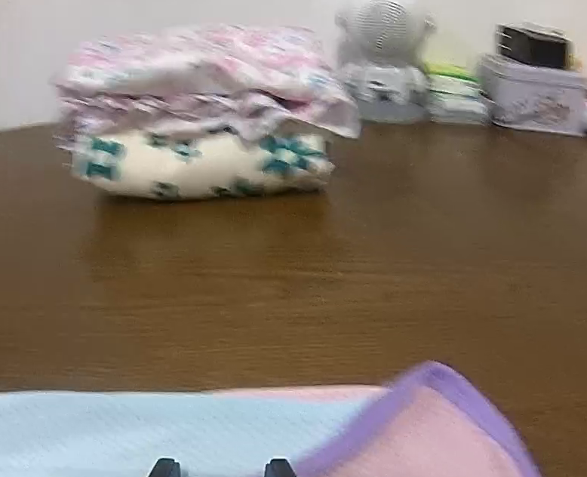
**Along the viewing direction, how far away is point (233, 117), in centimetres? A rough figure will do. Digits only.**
33

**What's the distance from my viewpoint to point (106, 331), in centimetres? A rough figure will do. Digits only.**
23

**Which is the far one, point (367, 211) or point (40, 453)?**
point (367, 211)

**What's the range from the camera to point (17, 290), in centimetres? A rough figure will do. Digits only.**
26

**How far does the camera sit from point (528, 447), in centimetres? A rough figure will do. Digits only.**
18

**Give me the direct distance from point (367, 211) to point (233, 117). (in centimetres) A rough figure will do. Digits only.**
10

